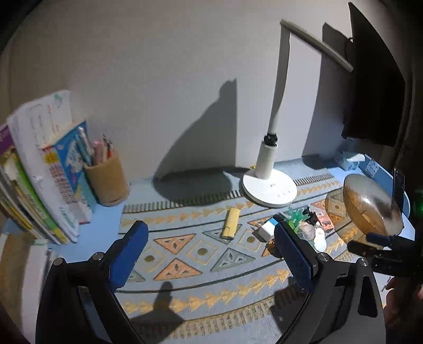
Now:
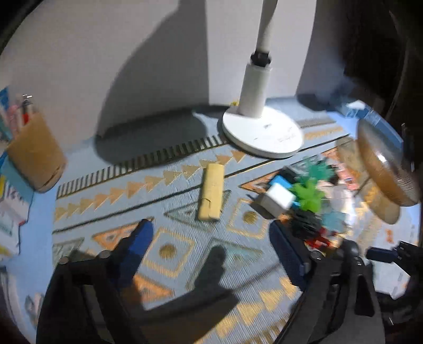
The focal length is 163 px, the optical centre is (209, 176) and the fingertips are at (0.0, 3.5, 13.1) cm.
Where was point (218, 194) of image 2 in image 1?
[234, 225]
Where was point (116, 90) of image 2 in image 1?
[174, 150]
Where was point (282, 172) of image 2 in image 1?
[275, 216]
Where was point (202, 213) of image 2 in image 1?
[224, 234]
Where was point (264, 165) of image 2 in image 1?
[265, 211]
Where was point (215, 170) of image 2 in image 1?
[234, 211]
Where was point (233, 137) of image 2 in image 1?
[247, 192]
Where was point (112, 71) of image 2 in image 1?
[173, 137]
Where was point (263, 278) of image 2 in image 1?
[254, 273]
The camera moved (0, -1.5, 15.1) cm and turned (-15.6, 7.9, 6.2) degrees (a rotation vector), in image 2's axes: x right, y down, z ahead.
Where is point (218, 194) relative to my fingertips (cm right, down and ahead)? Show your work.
In image 1: (234, 225)
Lens distortion: too large to triangulate
Depth ≈ 18.8 cm
Right of the camera = (x - centre x) * depth / focal length = (218 - 209) * 18.8 / 163 = 1.0 cm
Down from the camera = (y - centre y) * depth / focal length = (194 - 176) * 18.8 / 163 = 2.1 cm
From the fingertips = (right, down, depth) - fingertips = (1.0, 2.1, 18.8) - (0.0, 3.5, 13.1) = (1.0, -1.4, 5.7) cm
Between the fingers? no
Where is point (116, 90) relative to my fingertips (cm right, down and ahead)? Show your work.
In image 1: (174, 150)
Lens distortion: too large to triangulate
Depth ≈ 21.7 cm
Right of the camera ≈ -16.0 cm
Down from the camera ≈ -14.8 cm
From the fingertips = (right, down, depth) - fingertips = (-16.0, -14.8, 21.7) - (0.0, 3.5, 13.1) = (-16.0, -18.3, 8.6) cm
Between the fingers? no
